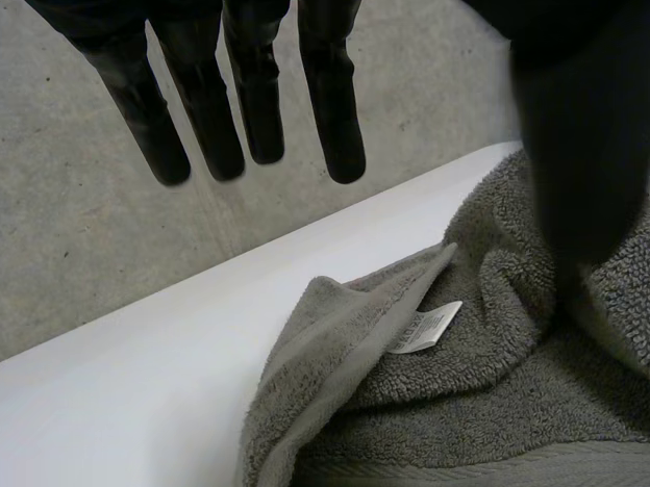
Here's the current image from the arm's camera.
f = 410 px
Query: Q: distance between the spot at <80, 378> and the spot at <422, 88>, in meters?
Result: 0.760 meters
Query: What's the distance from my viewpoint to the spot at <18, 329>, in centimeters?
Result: 53.5 centimeters
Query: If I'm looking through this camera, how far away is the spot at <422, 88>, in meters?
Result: 0.829 meters
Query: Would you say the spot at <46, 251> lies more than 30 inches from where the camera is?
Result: No
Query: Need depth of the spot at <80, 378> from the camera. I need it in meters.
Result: 0.415 meters
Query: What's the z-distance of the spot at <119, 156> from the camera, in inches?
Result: 22.6 inches
